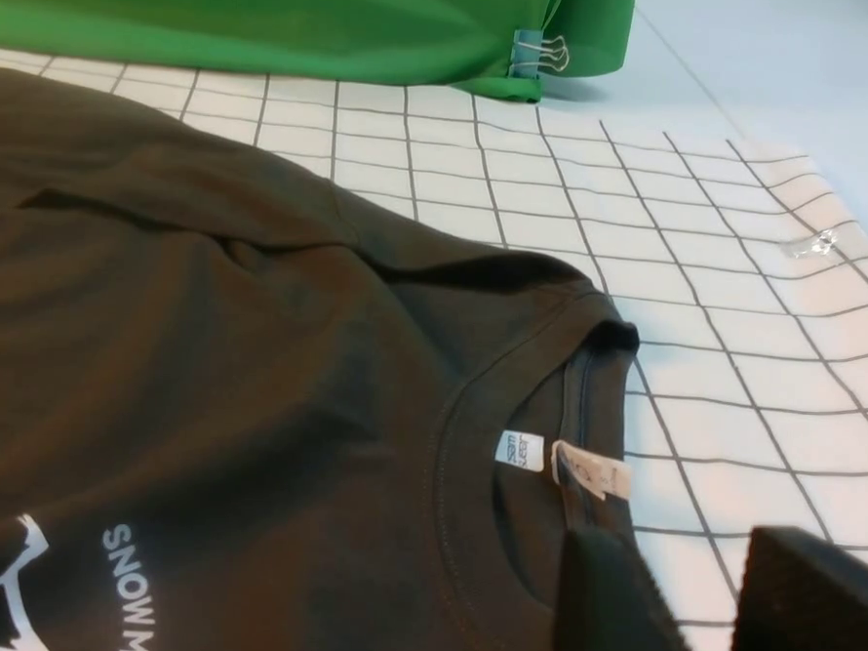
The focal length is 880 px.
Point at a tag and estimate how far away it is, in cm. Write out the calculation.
Position in the image: (521, 448)
Edge pixels: (498, 446), (545, 455)
Size in pixels = sqrt((545 - 498)^2 + (455 - 446)^2) = 48 px
Physical size ≈ 1.8 cm
Depth = focal length * physical size / size in pixels = 880 * 1.8 / 48 = 33.0 cm
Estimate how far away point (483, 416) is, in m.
0.350
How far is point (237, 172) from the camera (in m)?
0.463
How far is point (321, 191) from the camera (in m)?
0.471
